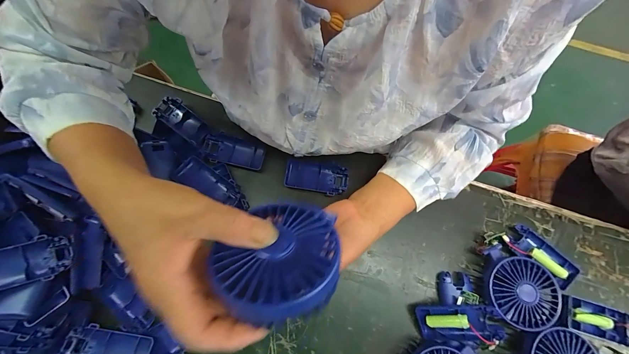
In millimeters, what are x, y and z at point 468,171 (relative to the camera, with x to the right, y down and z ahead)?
(190, -7, 336)

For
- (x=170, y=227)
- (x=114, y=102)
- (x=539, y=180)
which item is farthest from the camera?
(x=539, y=180)

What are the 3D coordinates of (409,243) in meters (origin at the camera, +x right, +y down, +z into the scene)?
(0.142, 0.099, 0.406)

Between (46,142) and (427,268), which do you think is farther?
(427,268)

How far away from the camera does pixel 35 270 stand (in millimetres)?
304

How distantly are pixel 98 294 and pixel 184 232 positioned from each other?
0.287m

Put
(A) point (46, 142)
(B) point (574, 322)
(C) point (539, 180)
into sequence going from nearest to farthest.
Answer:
(A) point (46, 142) → (B) point (574, 322) → (C) point (539, 180)

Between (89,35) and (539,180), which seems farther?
(539,180)

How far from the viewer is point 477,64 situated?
20.9 cm

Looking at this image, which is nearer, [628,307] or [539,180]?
[628,307]

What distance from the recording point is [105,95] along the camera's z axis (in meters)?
0.252

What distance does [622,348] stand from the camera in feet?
1.175

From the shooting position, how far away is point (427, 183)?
328 mm

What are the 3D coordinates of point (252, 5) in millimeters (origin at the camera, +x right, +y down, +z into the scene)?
(-50, -139, 221)

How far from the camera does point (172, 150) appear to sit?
1.319 ft

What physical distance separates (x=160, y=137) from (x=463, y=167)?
16.90 inches

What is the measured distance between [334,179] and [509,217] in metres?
0.277

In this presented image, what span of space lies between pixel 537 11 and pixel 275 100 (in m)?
0.229

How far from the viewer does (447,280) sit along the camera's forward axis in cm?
38.0

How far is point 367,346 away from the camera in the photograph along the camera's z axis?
36.3 cm

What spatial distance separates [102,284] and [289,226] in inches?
12.51

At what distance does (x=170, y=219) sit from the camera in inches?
6.76

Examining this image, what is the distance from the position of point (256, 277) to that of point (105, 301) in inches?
12.30
